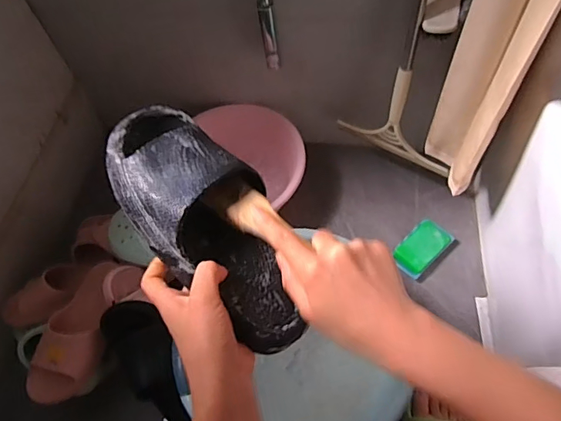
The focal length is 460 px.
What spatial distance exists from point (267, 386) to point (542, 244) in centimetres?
50.9

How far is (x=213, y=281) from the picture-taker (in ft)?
1.220

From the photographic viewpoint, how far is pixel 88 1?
2.943 feet

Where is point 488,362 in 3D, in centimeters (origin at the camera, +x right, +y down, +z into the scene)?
(14.5, 10.5, 31.7)

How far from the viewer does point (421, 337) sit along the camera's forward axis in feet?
1.081

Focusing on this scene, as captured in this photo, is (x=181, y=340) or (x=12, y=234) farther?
(x=12, y=234)

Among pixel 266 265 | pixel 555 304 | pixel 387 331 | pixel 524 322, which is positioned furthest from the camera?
pixel 524 322

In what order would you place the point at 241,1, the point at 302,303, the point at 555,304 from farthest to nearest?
the point at 241,1
the point at 555,304
the point at 302,303

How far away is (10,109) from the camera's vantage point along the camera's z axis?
87.3 centimetres

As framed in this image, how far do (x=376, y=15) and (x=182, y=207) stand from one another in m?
0.575

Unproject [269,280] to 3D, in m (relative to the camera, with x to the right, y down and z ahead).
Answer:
(-0.010, 0.065, 0.428)

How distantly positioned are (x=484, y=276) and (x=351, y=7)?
55.4 cm

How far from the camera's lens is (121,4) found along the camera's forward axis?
2.976 ft

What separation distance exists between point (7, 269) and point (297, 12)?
0.721 m

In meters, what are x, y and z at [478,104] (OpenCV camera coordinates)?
(0.296, -0.159, 0.683)

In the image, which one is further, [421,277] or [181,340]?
[421,277]

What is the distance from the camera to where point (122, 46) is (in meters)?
0.988

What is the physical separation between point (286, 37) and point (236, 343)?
638 mm

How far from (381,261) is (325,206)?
0.644 m

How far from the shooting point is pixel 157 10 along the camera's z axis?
0.907 m

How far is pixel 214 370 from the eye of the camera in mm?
345

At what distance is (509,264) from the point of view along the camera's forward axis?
0.747 metres

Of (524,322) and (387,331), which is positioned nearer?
(387,331)
